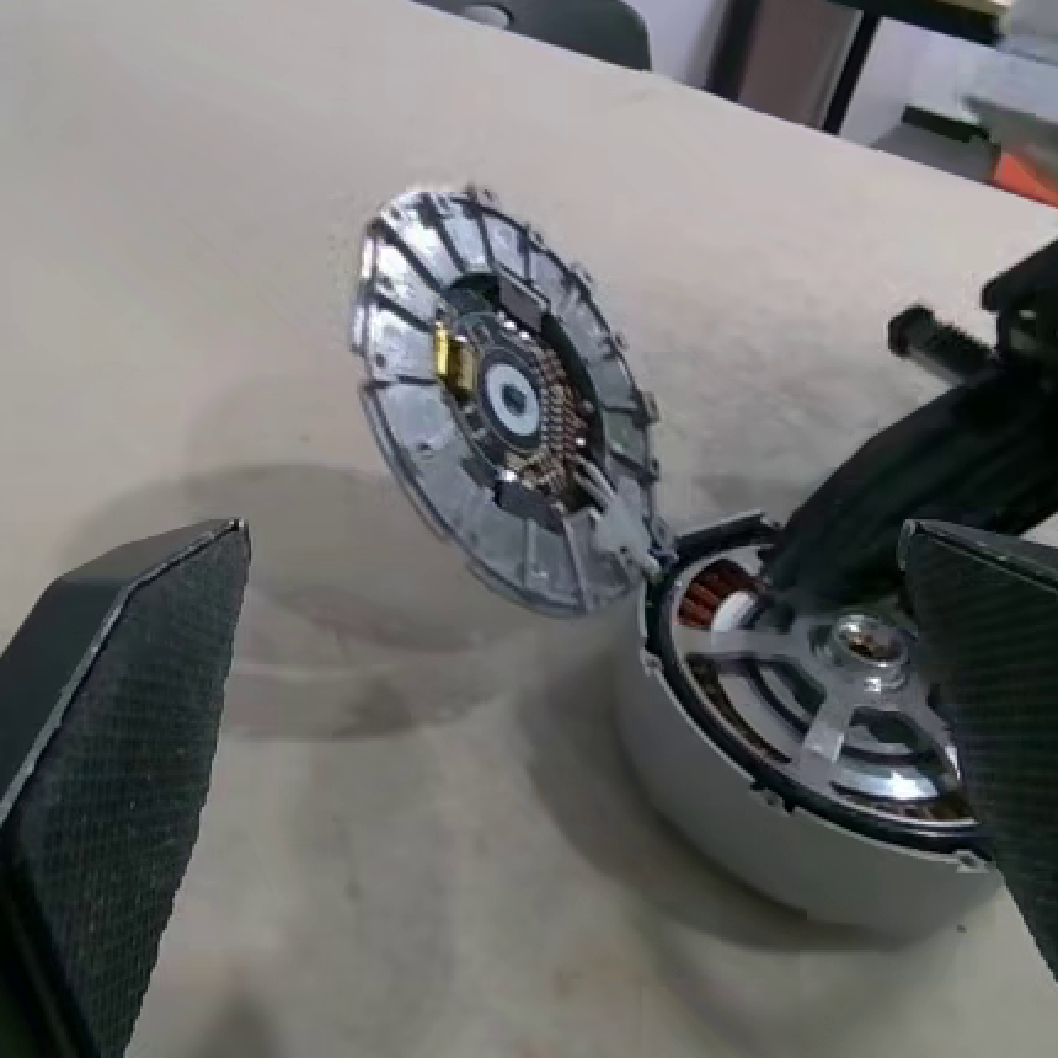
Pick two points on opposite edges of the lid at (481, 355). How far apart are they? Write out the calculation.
Actual span ≈ 8.2 cm
Edge pixels: (403, 198), (606, 603)
Apparent span = √((606 − 403)² + (603 − 198)²) = 453 px
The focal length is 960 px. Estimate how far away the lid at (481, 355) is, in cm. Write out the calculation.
Distance from the camera = focal length × actual span ÷ apparent span = 960 × 8.2 ÷ 453 = 17.4 cm
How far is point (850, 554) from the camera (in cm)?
19.7
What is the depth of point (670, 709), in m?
0.172
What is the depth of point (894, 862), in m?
0.153
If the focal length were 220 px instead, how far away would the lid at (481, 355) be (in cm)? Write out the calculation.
Distance from the camera = focal length × actual span ÷ apparent span = 220 × 8.2 ÷ 453 = 4.0 cm
